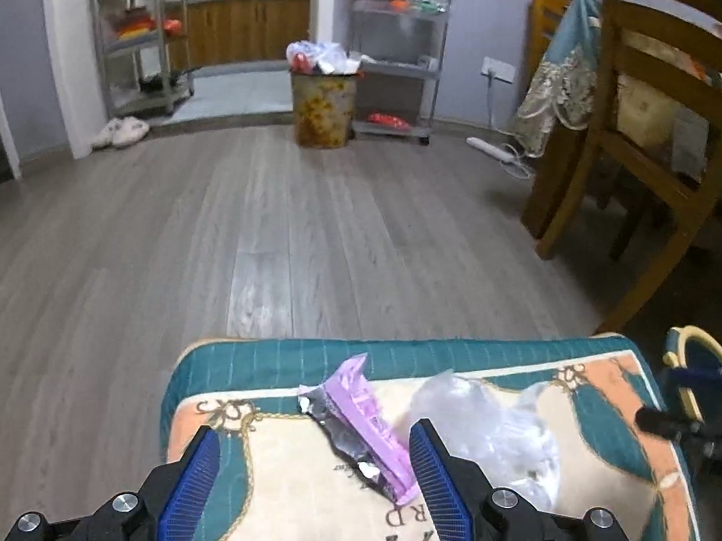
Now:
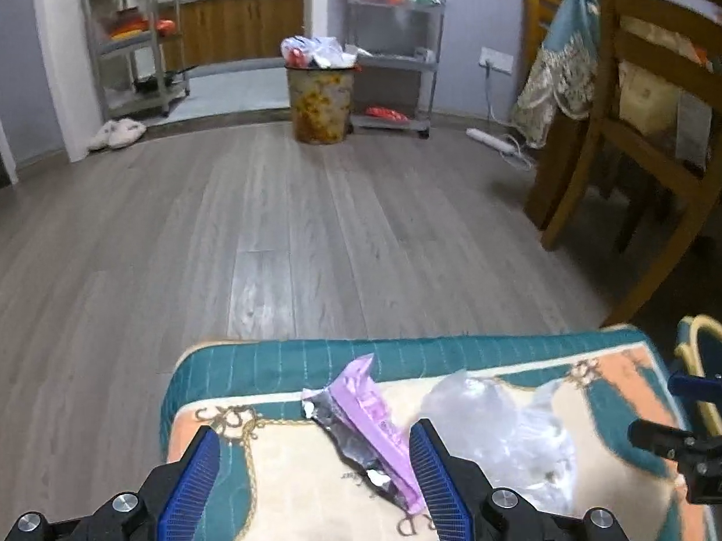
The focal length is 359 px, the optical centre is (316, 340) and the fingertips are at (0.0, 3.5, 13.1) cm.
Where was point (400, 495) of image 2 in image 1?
[389, 487]
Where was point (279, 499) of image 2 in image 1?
[275, 488]
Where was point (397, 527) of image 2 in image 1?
[385, 518]
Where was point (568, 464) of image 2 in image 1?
[552, 463]
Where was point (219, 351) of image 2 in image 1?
[220, 348]
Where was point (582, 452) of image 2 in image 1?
[566, 454]
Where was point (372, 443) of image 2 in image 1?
[363, 437]
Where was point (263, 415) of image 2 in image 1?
[261, 409]
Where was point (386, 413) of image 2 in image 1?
[377, 409]
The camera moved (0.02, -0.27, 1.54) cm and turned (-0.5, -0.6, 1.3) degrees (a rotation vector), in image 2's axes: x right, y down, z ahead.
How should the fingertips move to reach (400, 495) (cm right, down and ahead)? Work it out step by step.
Match in image 1: (389, 487)
Lens distortion: too large to triangulate
Estimated depth ≈ 21.1 cm
Right of the camera ≈ 5.4 cm
Down from the camera ≈ 10.0 cm
Offset = (right, down, depth) - fingertips = (5.4, 10.0, 21.1) - (0.0, 3.5, 13.1) = (5.4, 6.5, 8.0) cm
Would closing now pinch that exact spot? no
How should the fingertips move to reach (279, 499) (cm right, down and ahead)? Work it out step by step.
Match in image 1: (275, 488)
Lens distortion: too large to triangulate
Estimated depth ≈ 21.6 cm
Right of the camera ≈ -2.4 cm
Down from the camera ≈ 10.3 cm
Offset = (right, down, depth) - fingertips = (-2.4, 10.3, 21.6) - (0.0, 3.5, 13.1) = (-2.4, 6.8, 8.5) cm
Would closing now pinch that exact spot? no
